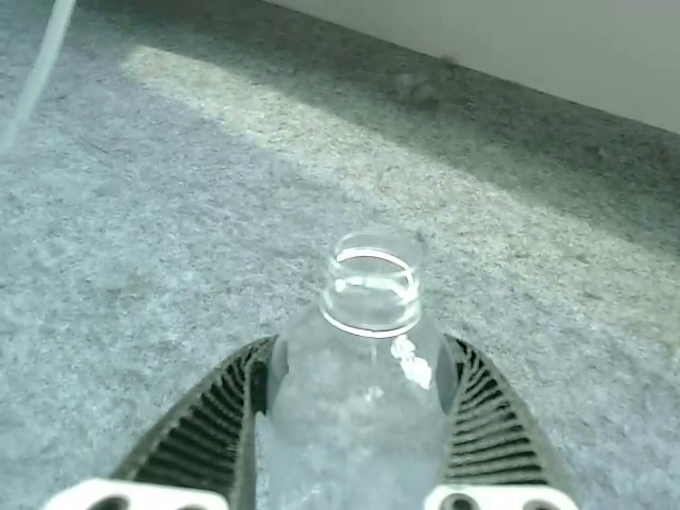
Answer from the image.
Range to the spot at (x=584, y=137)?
I'd estimate 364 millimeters.
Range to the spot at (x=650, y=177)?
I'd estimate 330 millimeters.
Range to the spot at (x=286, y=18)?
I'd estimate 511 millimeters.
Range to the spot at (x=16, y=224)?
I'd estimate 263 millimeters.
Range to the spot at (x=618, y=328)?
I'd estimate 234 millimeters.
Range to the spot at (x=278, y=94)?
I'd estimate 389 millimeters.
